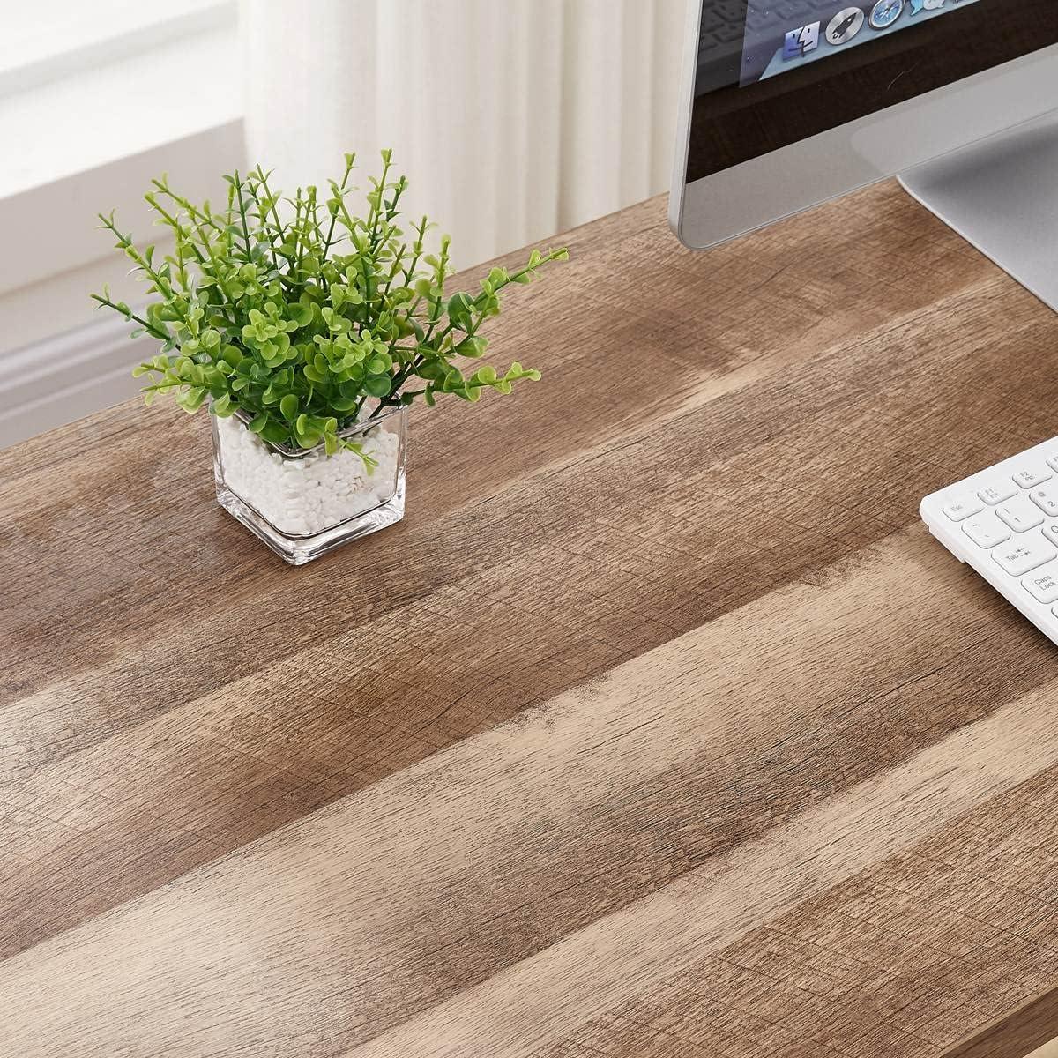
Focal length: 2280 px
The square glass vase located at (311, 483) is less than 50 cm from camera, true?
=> No
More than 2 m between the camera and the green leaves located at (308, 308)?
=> No
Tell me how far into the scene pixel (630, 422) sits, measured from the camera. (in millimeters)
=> About 1273 mm from the camera.
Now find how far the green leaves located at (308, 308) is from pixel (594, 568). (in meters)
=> I get 0.206 m.
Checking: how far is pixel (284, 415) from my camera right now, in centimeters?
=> 112.4 cm, roughly.
